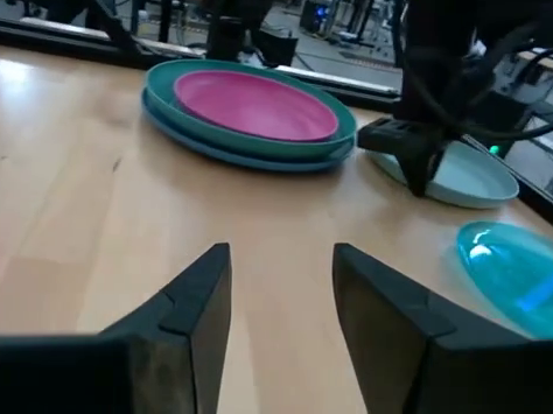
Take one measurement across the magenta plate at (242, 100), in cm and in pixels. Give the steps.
True span ≈ 18.7 cm
Edges: (174, 88), (337, 123)
Apparent span = √((337 − 174)² + (123 − 88)²) = 167 px
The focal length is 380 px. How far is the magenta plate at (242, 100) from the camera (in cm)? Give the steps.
Distance from the camera = focal length × true span ÷ apparent span = 380 × 18.7 ÷ 167 = 42.6 cm
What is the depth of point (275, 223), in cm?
31.9
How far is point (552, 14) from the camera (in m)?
0.272
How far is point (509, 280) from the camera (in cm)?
31.9
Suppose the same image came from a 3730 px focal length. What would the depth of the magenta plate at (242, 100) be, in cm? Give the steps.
Distance from the camera = focal length × true span ÷ apparent span = 3730 × 18.7 ÷ 167 = 417.7 cm
